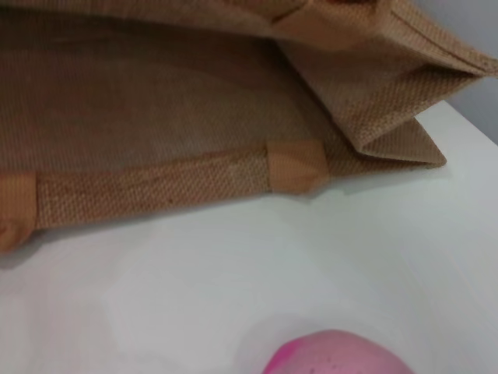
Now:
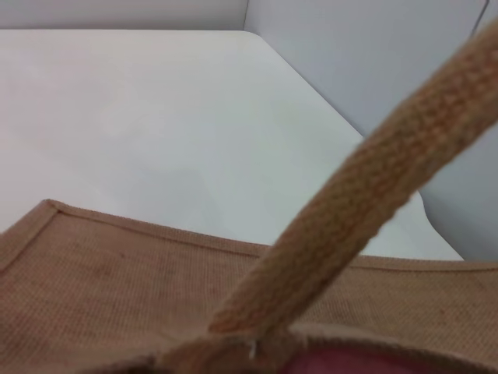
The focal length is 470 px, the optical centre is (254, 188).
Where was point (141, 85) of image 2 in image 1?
out of view
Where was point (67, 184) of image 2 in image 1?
out of view
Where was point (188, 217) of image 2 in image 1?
out of view
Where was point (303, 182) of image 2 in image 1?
out of view
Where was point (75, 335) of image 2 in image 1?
out of view
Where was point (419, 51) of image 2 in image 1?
out of view
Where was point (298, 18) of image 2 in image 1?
out of view
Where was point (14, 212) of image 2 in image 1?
out of view
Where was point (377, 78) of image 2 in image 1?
out of view
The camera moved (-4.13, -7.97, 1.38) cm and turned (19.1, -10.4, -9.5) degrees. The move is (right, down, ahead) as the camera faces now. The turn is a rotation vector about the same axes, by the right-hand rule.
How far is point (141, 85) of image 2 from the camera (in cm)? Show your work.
In image 1: out of view, so can't triangulate
Estimated depth: about 53.6 cm
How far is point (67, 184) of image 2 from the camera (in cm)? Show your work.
In image 1: out of view, so can't triangulate
Estimated depth: about 38.5 cm
